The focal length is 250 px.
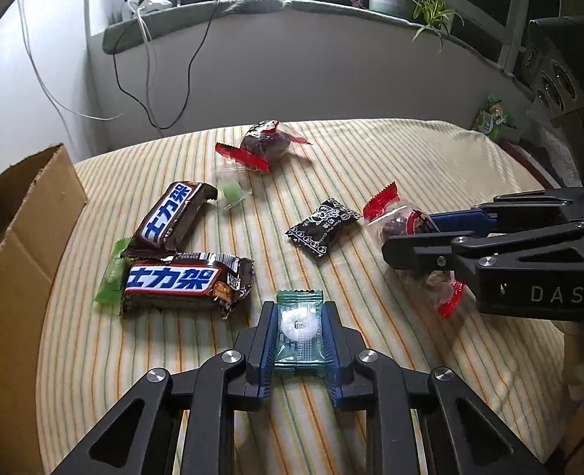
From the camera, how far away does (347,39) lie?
45.1cm

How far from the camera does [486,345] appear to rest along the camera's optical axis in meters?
0.111

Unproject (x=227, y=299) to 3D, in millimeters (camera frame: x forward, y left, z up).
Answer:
(119, 32, -31)

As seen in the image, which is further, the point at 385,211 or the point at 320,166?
the point at 320,166

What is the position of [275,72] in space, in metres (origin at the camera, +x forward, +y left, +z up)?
(0.497, 0.041, 0.388)

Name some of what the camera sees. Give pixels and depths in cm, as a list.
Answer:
- mint (298, 327): 11.5 cm

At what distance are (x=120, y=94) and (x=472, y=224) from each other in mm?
689

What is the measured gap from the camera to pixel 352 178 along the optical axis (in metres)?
0.213

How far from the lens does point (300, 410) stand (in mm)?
94

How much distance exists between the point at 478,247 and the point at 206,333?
132 mm

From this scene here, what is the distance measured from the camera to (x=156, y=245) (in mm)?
131

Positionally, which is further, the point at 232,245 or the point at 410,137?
the point at 410,137

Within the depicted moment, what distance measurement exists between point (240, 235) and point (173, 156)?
0.432 ft

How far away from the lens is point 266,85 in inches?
20.35

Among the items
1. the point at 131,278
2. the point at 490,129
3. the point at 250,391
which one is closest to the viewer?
the point at 250,391

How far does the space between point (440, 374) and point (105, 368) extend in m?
0.157

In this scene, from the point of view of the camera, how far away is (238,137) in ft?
0.823

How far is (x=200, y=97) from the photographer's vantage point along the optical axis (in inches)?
19.78
